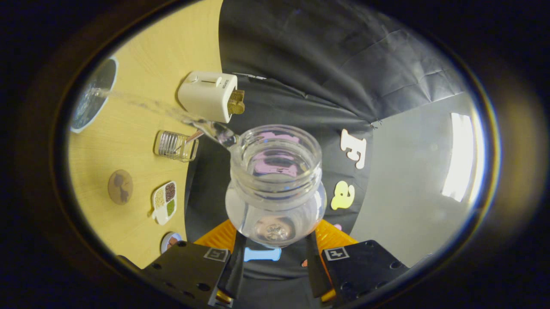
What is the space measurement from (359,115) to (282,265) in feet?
4.936

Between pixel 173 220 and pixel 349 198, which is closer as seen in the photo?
pixel 173 220

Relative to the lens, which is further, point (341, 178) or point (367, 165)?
point (367, 165)

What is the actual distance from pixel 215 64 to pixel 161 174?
535 millimetres

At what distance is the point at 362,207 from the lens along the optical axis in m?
1.148

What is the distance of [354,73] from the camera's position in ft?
1.655

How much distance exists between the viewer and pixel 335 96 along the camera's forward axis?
82.9 centimetres

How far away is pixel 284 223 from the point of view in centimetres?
8.7

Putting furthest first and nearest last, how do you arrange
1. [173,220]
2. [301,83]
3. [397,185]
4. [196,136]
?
[397,185] → [301,83] → [173,220] → [196,136]

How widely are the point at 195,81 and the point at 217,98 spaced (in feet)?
0.332

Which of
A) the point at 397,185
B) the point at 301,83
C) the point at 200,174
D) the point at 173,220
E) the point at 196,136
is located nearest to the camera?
the point at 196,136

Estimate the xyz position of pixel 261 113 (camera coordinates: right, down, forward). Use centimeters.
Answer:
(-10.5, -34.6, 85.9)

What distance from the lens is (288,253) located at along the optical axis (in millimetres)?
785

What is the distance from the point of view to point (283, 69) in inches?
25.61

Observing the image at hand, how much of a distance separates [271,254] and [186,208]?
640 mm

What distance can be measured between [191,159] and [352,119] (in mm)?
1210

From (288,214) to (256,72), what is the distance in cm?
94.0

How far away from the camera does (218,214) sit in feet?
2.253

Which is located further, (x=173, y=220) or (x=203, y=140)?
(x=203, y=140)

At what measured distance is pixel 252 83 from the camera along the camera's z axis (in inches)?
32.89

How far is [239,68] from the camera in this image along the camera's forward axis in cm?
68.1

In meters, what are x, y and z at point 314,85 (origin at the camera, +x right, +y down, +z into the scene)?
(0.233, -0.548, 0.762)

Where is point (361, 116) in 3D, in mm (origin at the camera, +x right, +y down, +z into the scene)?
(725, -429, 1022)
